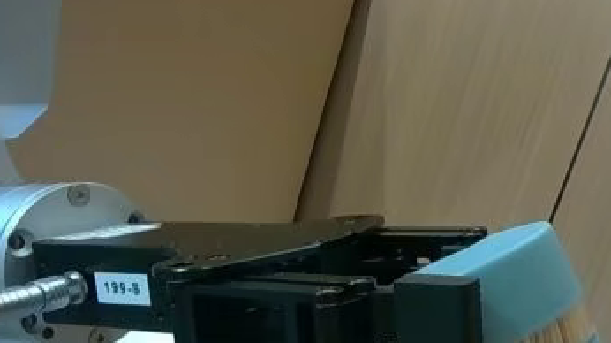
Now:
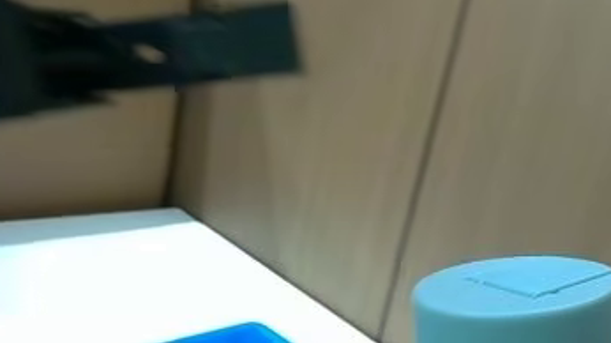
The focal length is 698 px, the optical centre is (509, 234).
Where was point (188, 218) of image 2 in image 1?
hidden
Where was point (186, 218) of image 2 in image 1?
hidden
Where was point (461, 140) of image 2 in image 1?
[572, 249]
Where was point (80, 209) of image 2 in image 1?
hidden
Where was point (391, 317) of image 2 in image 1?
out of view
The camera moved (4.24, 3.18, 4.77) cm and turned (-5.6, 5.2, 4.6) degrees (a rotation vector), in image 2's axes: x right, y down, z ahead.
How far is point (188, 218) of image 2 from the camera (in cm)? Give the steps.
Match in image 1: hidden, so can't triangulate
Depth ≈ 86.5 cm
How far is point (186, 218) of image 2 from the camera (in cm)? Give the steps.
Match in image 1: hidden, so can't triangulate
Depth ≈ 86.3 cm
